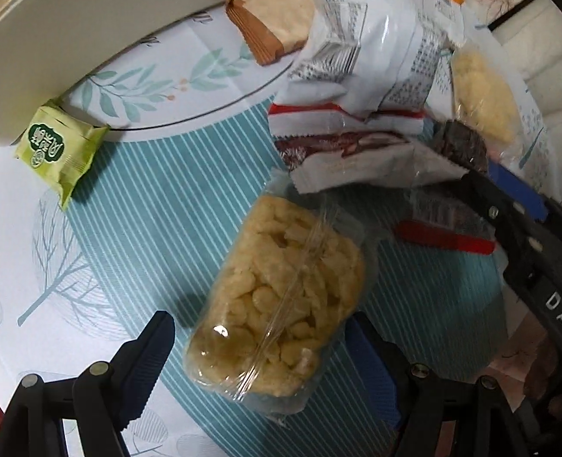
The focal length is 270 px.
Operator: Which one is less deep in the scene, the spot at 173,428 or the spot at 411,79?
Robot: the spot at 411,79
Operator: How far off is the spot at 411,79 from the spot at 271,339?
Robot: 122 mm
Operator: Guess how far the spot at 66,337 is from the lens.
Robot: 109 mm
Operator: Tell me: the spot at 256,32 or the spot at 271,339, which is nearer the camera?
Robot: the spot at 271,339
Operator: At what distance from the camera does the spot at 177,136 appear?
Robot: 124 mm
